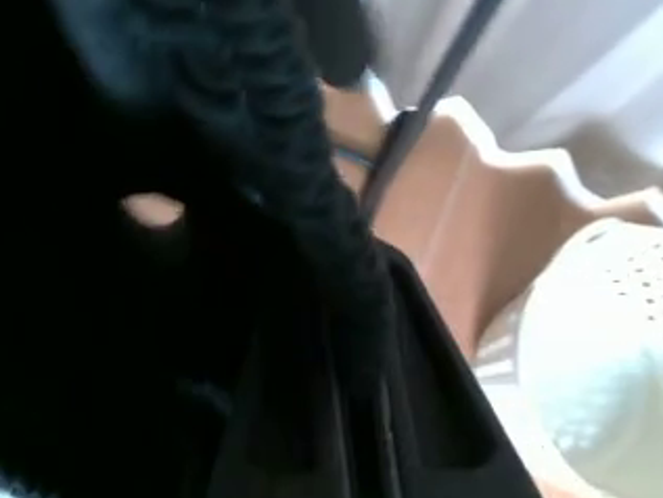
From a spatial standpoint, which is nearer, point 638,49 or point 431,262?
point 638,49

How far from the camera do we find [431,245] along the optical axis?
1241 millimetres

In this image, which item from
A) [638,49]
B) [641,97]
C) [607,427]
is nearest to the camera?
[638,49]

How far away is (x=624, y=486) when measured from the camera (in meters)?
1.058

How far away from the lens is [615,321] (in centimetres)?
120.9

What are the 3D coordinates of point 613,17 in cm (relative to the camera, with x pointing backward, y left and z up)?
(-85.5, -33.8, 27.7)

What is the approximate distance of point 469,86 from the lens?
1.225 m

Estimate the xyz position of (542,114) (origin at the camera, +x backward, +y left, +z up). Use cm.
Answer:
(-109.1, -32.6, 20.8)

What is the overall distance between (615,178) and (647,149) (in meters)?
0.123

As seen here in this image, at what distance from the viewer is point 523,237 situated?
1.267m

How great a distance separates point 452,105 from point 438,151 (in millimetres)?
88

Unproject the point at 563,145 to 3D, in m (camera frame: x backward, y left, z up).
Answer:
(-1.253, -0.412, 0.183)

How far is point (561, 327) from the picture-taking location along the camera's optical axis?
1209mm

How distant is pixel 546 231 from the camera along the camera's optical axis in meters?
1.276

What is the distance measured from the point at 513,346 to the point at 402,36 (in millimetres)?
494

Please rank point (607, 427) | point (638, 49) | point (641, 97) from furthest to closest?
point (607, 427)
point (641, 97)
point (638, 49)

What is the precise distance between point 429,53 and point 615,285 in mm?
493

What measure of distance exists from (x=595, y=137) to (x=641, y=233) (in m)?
0.292

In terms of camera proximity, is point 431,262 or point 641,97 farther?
point 431,262

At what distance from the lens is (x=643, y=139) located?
3.504 feet

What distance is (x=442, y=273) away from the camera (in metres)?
1.232

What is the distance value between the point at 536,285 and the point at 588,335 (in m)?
0.378
